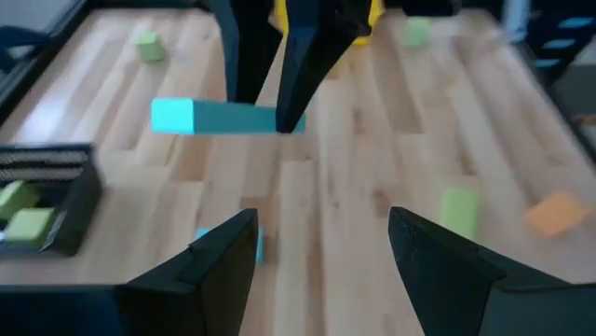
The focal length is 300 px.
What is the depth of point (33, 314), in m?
0.035
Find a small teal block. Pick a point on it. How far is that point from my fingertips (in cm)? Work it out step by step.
Where the fingertips would meet: at (328, 223), depth ≈ 11.0 cm
Small teal block: at (182, 116), depth ≈ 11.7 cm
Ahead = object depth - fingertip depth = 11.7 - 11.0 = 0.7 cm
Right of the fingertips ≈ -5.6 cm
Down from the fingertips ≈ -4.0 cm
Total distance = √(ahead² + right² + down²) = √(0.7² + (-5.6)² + (-4.0)²) = 6.9 cm
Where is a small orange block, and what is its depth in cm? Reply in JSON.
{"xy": [562, 211], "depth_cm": 28.1}
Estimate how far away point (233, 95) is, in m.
0.167
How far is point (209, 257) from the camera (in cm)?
6.9
